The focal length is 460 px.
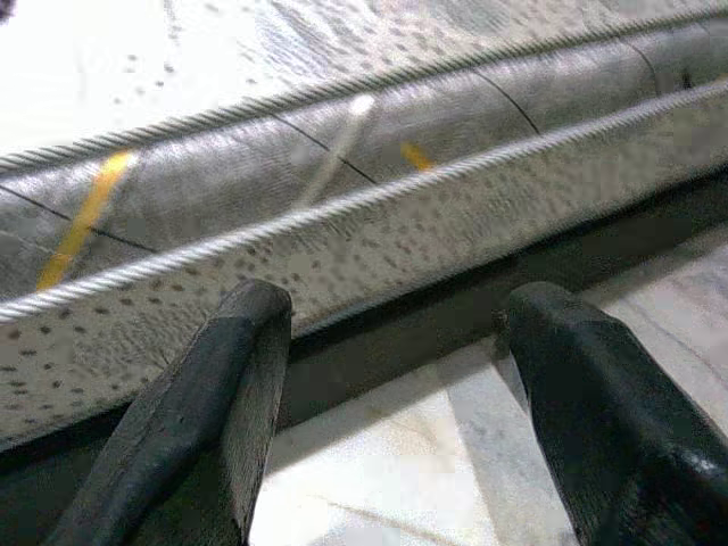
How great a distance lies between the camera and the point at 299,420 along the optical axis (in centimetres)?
57.7

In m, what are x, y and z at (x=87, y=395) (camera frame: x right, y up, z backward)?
(-0.204, -0.093, -0.339)

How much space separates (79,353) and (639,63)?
0.490m

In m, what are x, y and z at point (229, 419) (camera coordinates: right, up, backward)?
(-0.018, -0.020, -0.061)

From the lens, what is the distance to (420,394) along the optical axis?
615 mm

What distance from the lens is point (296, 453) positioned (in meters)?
0.558

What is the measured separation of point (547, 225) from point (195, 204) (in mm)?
391

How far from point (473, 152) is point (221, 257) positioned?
202mm

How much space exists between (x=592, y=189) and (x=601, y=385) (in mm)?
505

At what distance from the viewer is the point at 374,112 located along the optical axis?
30.0 cm

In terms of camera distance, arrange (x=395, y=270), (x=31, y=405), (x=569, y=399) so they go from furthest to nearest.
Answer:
(x=395, y=270), (x=31, y=405), (x=569, y=399)

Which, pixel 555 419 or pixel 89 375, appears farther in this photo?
pixel 89 375

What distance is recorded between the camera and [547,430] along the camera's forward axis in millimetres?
85

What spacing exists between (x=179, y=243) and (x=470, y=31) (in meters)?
0.256

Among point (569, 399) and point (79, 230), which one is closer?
point (569, 399)

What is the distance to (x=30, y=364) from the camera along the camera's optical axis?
287mm

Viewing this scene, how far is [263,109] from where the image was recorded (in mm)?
272

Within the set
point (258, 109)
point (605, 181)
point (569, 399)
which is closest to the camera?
point (569, 399)

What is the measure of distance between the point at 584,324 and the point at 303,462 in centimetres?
53.8

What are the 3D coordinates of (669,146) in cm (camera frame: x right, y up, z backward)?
(34.5, 13.8, -52.7)

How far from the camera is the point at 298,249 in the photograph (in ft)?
1.088

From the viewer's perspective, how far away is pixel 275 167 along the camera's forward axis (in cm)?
28.4

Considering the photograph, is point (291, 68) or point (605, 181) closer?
point (291, 68)
